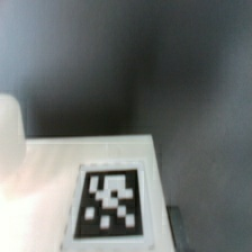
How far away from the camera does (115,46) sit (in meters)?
0.106

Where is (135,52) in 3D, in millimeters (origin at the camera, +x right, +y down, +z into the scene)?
(5, -24, 106)

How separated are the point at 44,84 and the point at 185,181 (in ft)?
0.325

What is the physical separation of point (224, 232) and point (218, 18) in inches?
3.35

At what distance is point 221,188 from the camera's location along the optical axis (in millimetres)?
122

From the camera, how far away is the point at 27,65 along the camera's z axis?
110 mm

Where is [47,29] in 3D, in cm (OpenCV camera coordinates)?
(-4.7, -3.1, 10.5)

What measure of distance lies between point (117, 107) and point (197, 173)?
60 mm

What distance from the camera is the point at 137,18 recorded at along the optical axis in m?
0.102

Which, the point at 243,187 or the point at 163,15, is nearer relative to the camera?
the point at 163,15

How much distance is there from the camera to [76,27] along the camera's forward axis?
0.104 metres

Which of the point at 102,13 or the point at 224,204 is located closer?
the point at 102,13

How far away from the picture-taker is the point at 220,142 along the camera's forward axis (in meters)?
0.116

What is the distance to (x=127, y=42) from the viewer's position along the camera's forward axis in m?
0.105

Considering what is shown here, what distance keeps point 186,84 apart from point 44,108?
0.090 meters

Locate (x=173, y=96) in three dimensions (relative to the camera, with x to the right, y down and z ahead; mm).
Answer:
(29, -10, 110)

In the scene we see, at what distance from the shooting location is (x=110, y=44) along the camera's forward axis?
106 millimetres

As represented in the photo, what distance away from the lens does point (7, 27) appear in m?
0.106

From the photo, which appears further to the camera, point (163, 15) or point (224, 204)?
point (224, 204)

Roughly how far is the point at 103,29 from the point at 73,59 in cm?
2.1
